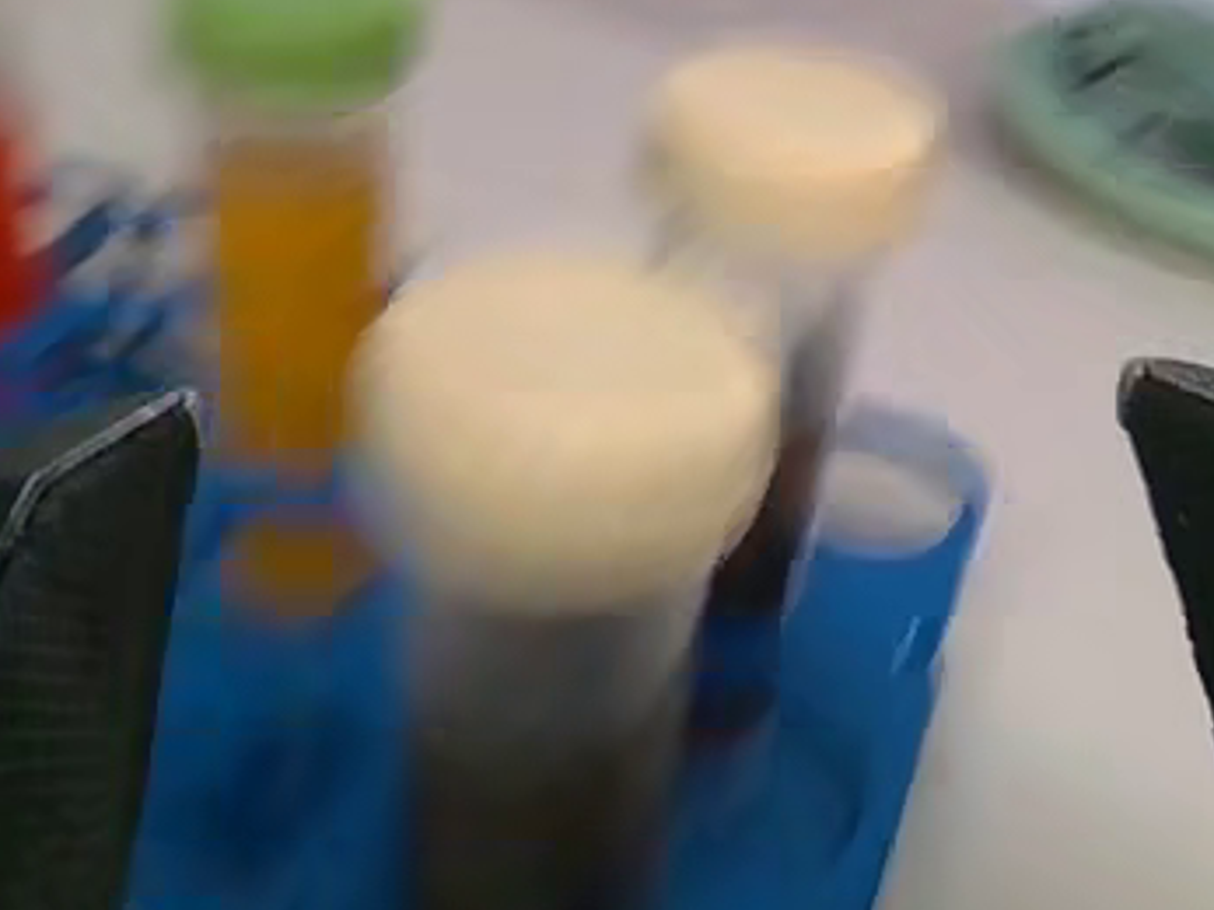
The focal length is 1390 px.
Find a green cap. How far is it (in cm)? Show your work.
Pixel: (281, 22)
Endpoints: (168, 5), (413, 46)
Span in the image = sqrt((413 - 168)^2 + (46 - 5)^2) = 248 px
Actual span ≈ 3.1 cm
Depth = focal length * actual span / span in the image = 1390 * 3.1 / 248 = 17.4 cm
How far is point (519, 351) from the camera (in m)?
0.108
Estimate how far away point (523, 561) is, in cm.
10.4
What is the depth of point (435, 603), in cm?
11.3
